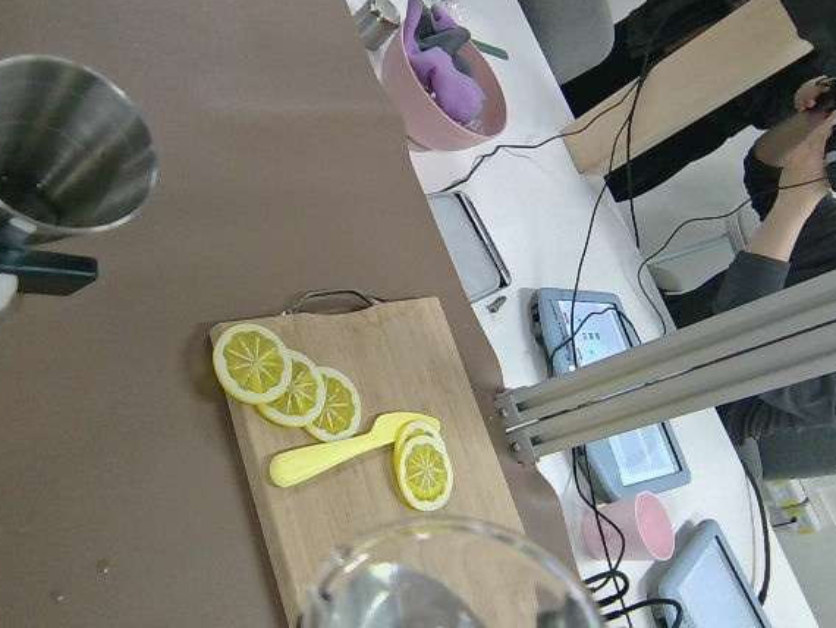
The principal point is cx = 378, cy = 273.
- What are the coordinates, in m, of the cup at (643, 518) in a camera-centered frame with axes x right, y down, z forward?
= (0.304, 0.282, 0.780)
